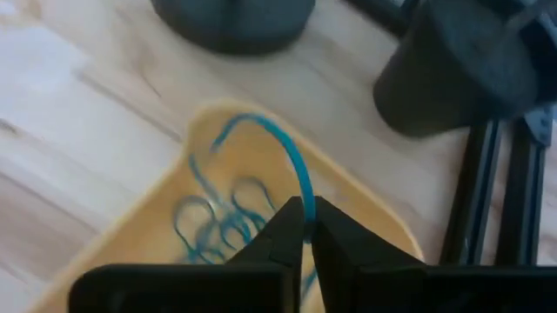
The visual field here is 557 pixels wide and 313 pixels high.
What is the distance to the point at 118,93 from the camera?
0.683 ft

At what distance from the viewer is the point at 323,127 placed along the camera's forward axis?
249mm

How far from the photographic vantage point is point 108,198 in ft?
0.602

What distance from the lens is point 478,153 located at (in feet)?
0.886

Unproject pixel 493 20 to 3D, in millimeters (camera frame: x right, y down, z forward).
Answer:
(164, -107, 213)

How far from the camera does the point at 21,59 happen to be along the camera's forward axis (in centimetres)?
19.7

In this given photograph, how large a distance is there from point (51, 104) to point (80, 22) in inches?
2.93

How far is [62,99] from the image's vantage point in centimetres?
19.6

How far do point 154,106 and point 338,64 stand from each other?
175mm

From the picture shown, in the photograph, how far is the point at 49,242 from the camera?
0.167 metres

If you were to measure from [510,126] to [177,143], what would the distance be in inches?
13.68

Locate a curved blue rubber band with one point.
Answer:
[297, 158]

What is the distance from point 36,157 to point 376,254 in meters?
0.214

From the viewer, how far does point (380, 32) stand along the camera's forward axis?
312 millimetres

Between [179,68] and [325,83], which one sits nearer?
[179,68]

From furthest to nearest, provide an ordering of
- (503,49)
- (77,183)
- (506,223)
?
(506,223) → (503,49) → (77,183)

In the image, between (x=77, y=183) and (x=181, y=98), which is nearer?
(x=77, y=183)

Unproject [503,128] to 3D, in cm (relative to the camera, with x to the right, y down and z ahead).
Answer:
(23.5, -3.3, 29.2)
